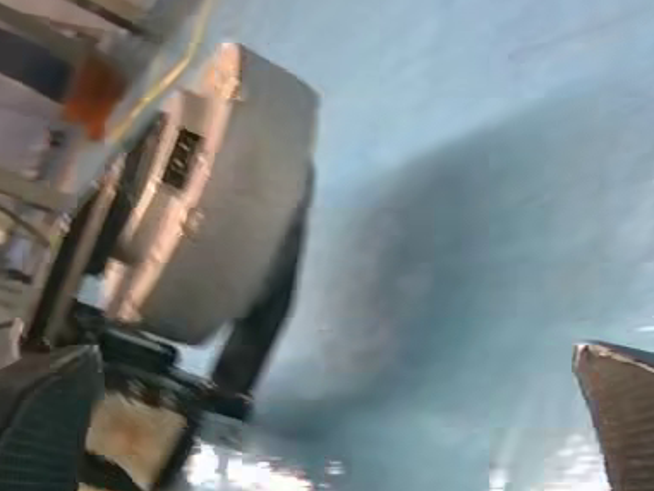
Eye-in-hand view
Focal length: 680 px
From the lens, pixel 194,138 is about 0.165 m away.
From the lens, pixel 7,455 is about 0.066 m away.
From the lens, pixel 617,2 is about 0.216 m away.
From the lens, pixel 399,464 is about 0.207 m away.
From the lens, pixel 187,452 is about 0.192 m away.
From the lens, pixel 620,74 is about 0.203 m away.
